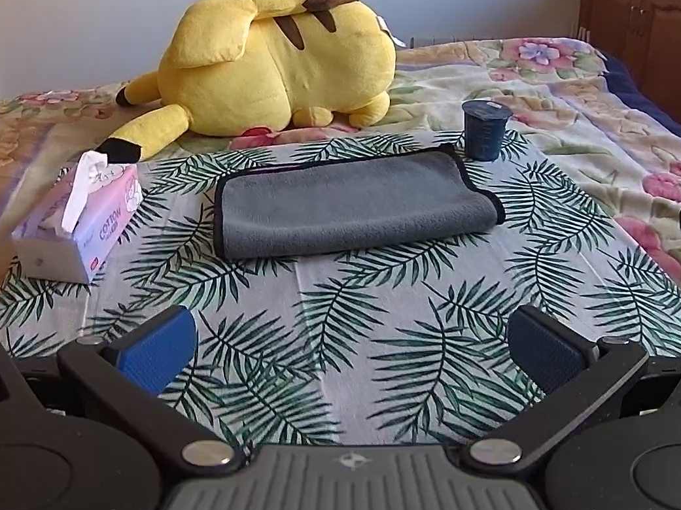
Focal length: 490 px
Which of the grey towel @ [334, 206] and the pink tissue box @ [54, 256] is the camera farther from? grey towel
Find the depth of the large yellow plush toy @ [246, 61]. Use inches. 27.0
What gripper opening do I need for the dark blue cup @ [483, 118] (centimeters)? 5.2
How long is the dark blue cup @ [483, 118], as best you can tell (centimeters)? 8.1
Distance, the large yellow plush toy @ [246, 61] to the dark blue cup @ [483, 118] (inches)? 13.7
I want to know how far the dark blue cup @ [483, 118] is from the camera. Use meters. 0.591
